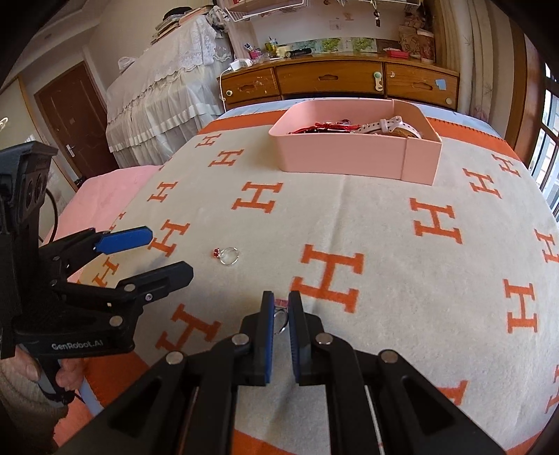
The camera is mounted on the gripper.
the cream blanket at <384, 224> vs the pink stone at <281, 317> depth delta: 3cm
the red stone at <227, 256> distance from viewpoint: 18cm
distance camera to point <295, 385>: 10cm
less depth (point <186, 170> vs point <165, 74>): Point <186, 170>
camera-to-point <462, 224> distance: 14cm
depth at point <429, 152>: 15cm
